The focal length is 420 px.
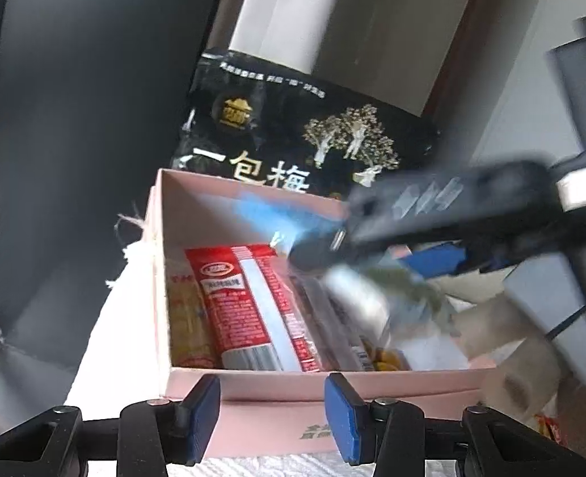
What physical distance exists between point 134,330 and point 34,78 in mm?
467

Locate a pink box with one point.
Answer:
[325, 380]

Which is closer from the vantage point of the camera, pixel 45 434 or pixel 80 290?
pixel 45 434

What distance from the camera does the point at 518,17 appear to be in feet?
2.890

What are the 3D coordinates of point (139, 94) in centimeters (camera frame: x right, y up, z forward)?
(-19.4, 19.0, 50.4)

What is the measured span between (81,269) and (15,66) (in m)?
0.350

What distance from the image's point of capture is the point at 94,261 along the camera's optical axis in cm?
63.3

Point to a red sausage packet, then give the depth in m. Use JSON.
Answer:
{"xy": [246, 303], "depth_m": 0.253}

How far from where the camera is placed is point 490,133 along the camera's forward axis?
3.177 ft

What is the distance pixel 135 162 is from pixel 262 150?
0.822ft

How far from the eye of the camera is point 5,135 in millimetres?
535

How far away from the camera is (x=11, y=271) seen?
0.648 meters

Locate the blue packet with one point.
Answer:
[269, 212]

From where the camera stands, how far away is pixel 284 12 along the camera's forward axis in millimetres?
409

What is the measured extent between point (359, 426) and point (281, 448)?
0.386ft

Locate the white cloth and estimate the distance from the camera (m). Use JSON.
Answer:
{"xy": [133, 314], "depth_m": 0.263}

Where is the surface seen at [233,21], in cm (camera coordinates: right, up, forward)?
(-6.2, 24.1, 42.4)

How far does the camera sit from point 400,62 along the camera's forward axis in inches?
30.75

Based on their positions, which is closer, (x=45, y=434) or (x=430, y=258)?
(x=45, y=434)

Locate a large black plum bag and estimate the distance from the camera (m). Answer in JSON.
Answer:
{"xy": [297, 127], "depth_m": 0.382}

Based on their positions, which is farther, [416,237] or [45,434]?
[416,237]

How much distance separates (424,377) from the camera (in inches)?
8.05
